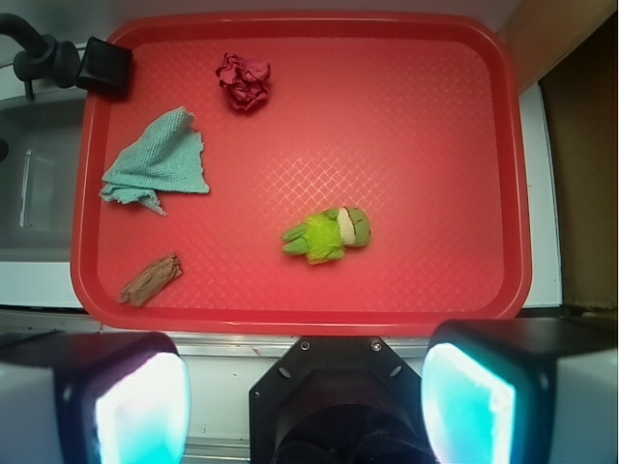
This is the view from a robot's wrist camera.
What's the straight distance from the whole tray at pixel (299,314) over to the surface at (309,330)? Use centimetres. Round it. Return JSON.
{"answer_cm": 2}

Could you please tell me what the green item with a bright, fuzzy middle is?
It looks like a small toy figure, possibly a frog, lying on its side.

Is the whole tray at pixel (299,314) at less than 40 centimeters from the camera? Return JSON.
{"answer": true}

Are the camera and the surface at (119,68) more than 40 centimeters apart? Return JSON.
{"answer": false}

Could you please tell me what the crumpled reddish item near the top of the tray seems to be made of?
It seems to be made of crumpled paper.

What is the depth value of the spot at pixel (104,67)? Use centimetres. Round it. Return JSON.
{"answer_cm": 29}

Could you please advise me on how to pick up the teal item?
Pinch a raised fold of it gently and lift straight up, since it is soft and floppy.

